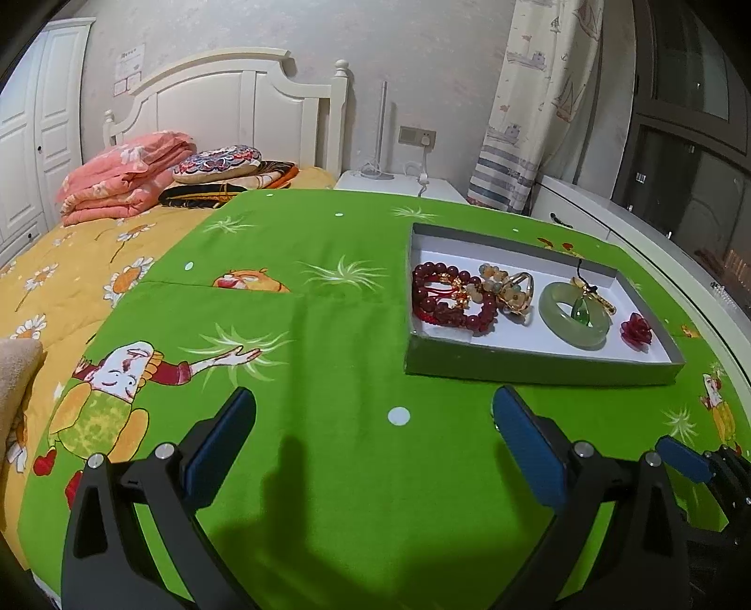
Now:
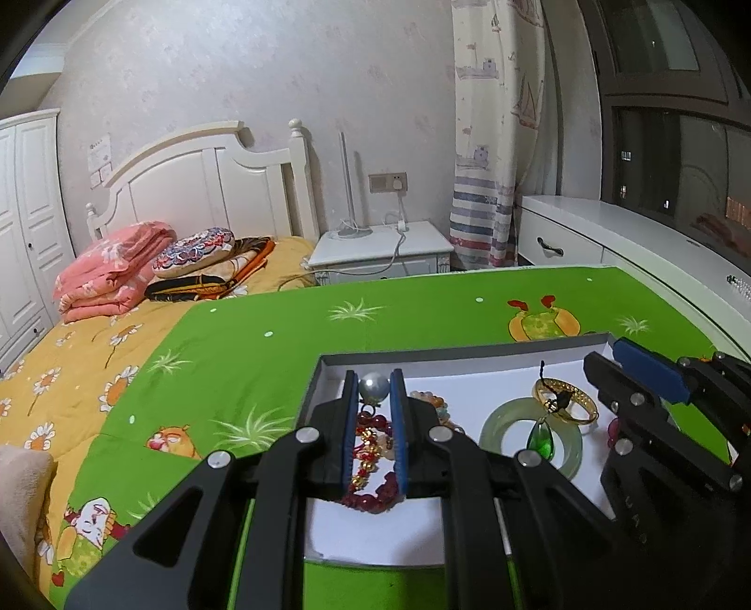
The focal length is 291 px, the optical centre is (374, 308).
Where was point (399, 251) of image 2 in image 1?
[422, 196]
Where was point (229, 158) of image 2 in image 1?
[268, 83]
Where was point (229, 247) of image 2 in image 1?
[257, 163]
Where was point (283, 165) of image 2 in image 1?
[321, 100]
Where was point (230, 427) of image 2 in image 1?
[320, 269]
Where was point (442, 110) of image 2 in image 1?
[482, 85]
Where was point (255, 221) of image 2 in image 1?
[280, 148]
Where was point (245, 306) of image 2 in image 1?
[304, 195]
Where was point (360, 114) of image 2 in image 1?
[405, 69]
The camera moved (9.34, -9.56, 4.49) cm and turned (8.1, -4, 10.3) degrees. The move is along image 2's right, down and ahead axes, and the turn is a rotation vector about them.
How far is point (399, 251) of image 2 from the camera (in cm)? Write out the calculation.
Match in image 1: (422, 196)
Lens distortion: too large to triangulate
Depth by eye: about 100.3 cm
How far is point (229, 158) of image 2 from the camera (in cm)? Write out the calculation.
Match in image 1: (268, 83)
Lens distortion: too large to triangulate
Depth by eye: about 110.3 cm
